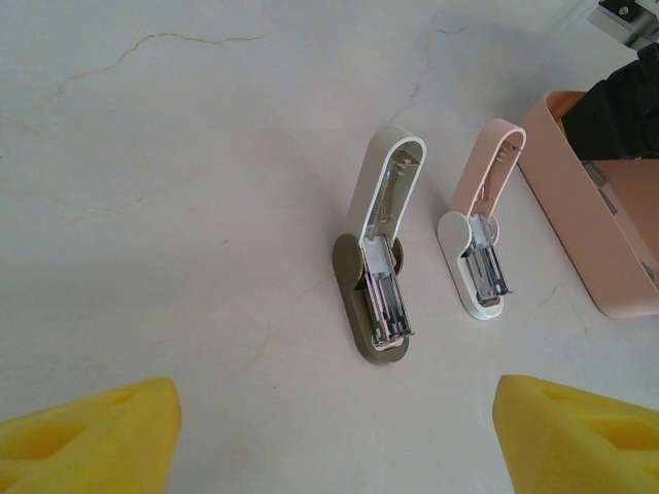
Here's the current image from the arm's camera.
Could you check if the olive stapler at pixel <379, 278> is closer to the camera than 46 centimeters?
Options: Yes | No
Yes
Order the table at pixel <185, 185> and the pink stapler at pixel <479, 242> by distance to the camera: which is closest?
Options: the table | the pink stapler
the table
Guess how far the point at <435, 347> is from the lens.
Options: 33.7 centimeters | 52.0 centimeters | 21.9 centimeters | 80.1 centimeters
21.9 centimeters
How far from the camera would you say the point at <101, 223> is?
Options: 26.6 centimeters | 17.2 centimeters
17.2 centimeters
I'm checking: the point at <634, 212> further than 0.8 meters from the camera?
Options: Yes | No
No
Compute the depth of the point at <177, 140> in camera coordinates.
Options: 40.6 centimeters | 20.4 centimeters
20.4 centimeters
